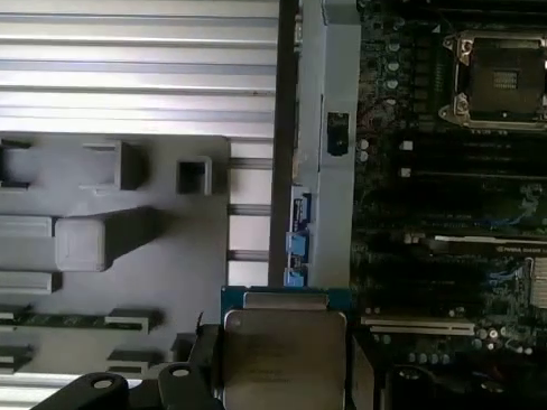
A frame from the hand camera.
depth from camera for the surface at [215, 43]
Answer in mm. Answer in a sentence.
From the lens, the surface at [215, 43] is about 372 mm away.
Find the depth of the surface at [18, 372]. Answer in mm. Answer in a sentence.
Looking through the camera, the surface at [18, 372] is about 372 mm away.
Checking: how far is the surface at [76, 342] from my camera right now, in mm? Answer in a sentence.
The surface at [76, 342] appears at a camera distance of 371 mm.
How do the surface at [221, 177] and the surface at [423, 375] compare, which is closer to the camera? Answer in a sentence.
Of the two, the surface at [221, 177] and the surface at [423, 375], the one nearest the camera is the surface at [423, 375].
